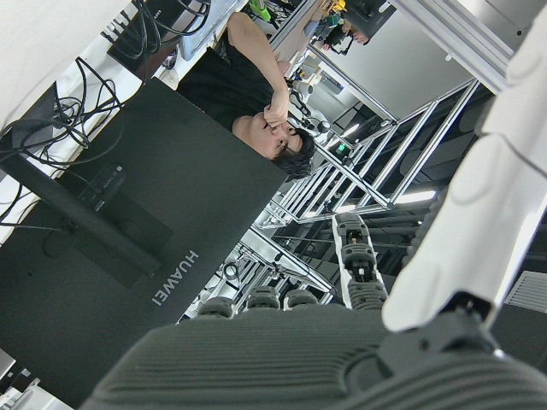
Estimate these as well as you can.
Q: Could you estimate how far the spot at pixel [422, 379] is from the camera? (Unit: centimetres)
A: Roughly 6.9 cm from the viewpoint.
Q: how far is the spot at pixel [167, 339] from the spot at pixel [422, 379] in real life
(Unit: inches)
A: Estimated: 2.2 in.
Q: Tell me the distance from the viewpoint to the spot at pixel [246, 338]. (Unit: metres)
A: 0.092 m or so.
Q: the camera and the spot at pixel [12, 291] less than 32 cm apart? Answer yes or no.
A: No.
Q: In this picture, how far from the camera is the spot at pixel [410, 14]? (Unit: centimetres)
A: Close to 61.1 cm.
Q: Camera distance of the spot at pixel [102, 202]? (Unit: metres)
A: It's 0.683 m away.
